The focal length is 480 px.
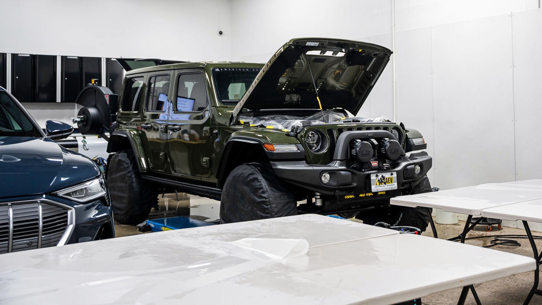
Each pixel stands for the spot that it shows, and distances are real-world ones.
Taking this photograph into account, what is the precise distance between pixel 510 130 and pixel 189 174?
3.90m

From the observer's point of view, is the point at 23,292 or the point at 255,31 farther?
the point at 255,31

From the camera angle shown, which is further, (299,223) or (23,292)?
(299,223)

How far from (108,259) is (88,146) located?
22.1 feet

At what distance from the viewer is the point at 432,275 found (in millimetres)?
1322

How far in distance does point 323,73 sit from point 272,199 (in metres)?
1.54

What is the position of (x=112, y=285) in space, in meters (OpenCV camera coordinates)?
(-0.42, 0.35, 1.26)

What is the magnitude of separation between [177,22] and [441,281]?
10.5 m

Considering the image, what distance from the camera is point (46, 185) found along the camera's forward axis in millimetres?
2645

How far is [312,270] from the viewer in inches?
54.9

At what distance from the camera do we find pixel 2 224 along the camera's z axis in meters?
2.45

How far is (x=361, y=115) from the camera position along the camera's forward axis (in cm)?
777

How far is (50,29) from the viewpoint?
9.24 metres

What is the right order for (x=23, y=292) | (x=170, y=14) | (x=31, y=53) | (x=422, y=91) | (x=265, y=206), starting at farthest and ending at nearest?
(x=170, y=14) > (x=31, y=53) > (x=422, y=91) > (x=265, y=206) > (x=23, y=292)

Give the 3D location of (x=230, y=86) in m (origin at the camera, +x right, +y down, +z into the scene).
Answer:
(-0.41, -0.66, 4.77)

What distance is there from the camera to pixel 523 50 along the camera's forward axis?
5.67 m

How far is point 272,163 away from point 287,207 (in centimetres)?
35

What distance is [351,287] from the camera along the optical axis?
1231 millimetres

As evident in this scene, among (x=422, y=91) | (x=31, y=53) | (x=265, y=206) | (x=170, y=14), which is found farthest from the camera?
(x=170, y=14)

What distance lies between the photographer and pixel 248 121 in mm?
4344

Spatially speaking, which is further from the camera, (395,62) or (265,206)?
(395,62)

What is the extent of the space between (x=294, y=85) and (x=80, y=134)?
5.96m

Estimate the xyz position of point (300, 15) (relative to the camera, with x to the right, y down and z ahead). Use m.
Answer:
(0.56, -2.64, 9.19)
